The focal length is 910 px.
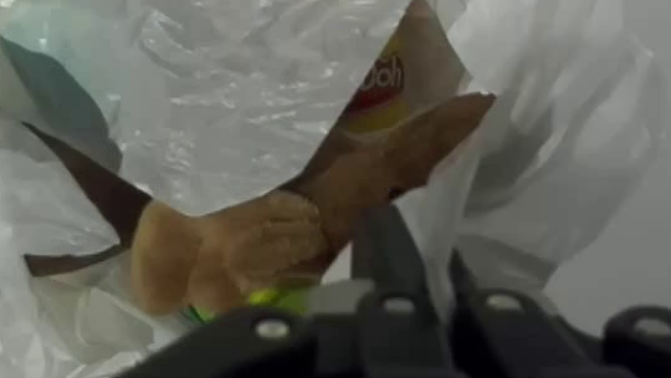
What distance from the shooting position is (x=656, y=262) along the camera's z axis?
36.0 centimetres

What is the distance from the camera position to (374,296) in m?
0.135

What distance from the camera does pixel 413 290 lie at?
5.38 inches

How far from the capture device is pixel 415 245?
15.3 centimetres

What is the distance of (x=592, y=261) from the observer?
364mm

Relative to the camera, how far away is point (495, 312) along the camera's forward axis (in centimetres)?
13.0

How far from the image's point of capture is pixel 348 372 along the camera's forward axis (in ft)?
0.401

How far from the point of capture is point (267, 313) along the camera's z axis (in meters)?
0.123

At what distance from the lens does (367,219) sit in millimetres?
164
